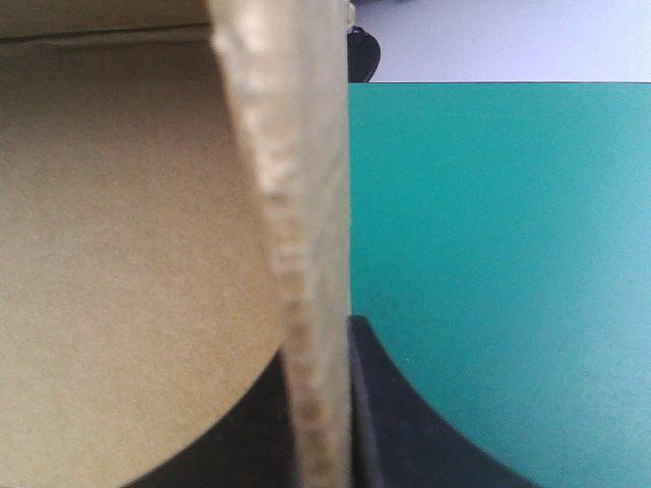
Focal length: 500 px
Estimate depth: the spot at column 287, row 370. Give it in inches. Tell me briefly.
About 3.6 in.
Would you say the spot at column 451, row 443 or the spot at column 513, row 320 is farther from the camera? Tell me briefly.
The spot at column 513, row 320 lies farther out.
I want to know how far the spot at column 439, row 387 is from the camera. Give it in inches. Tell me briefly.
Close to 18.5 in.
Given the spot at column 567, row 463 and the spot at column 374, row 85, return the one closer to the camera. Tell me briefly.
Pretty sure it's the spot at column 567, row 463.
